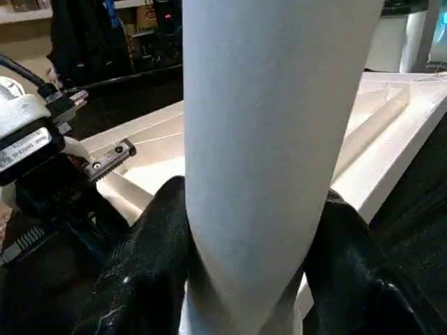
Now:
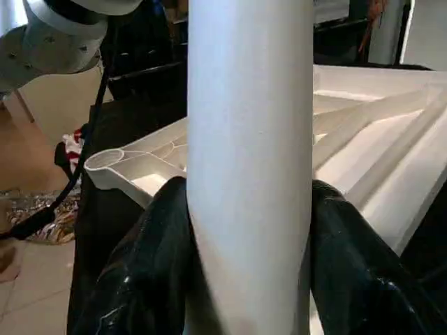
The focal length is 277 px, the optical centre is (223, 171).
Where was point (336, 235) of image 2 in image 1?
on the gripper
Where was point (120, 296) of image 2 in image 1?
on the gripper
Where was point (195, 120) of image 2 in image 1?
moved
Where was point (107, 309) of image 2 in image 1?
on the gripper
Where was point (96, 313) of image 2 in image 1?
on the gripper
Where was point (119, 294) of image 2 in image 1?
on the gripper
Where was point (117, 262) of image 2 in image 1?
on the gripper
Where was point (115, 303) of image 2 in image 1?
on the gripper
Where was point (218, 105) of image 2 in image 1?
moved
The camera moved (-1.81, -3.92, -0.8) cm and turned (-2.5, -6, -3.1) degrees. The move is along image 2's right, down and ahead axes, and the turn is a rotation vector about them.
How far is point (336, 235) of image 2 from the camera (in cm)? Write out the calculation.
Same point in image 1: it moves with the camera, so can't triangulate
Estimated depth ≈ 7.7 cm
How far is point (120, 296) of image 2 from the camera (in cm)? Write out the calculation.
Same point in image 1: it moves with the camera, so can't triangulate
Estimated depth ≈ 5.7 cm
